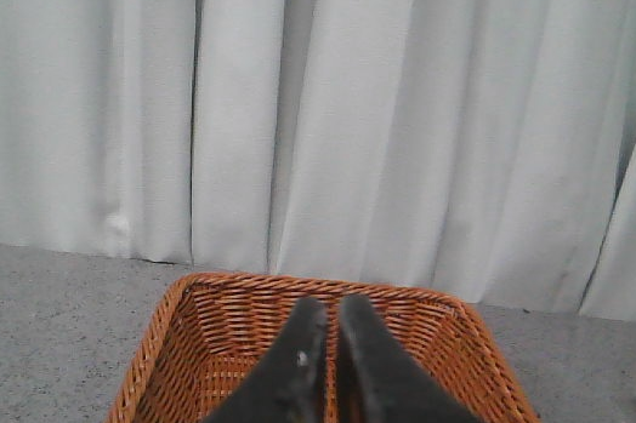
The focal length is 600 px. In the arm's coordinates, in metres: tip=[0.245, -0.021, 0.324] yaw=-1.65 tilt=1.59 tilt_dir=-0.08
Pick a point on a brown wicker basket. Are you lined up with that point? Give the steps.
Brown wicker basket: at (215, 321)
Spot straight below the gripper: below the picture
Gap right in the picture: about -0.052 m
Gap up in the picture: about 0.323 m
Picture right, in the arm's axes = (cos(yaw), sin(yaw)) = (cos(-1.65), sin(-1.65)) = (-0.079, -0.997)
Picture up, in the arm's axes = (-sin(yaw), cos(yaw)) = (0.997, -0.079)
Move = gap right * picture right + gap up * picture up = -0.052 * (-0.079, -0.997) + 0.323 * (0.997, -0.079) = (0.326, 0.026) m
Target = tip + move = (0.245, -0.021) + (0.326, 0.026) = (0.571, 0.005) m
Length of the move = sqrt(0.326^2 + 0.026^2) = 0.327 m
Lined up (within 0.02 m)? 0.327 >= 0.02, so no
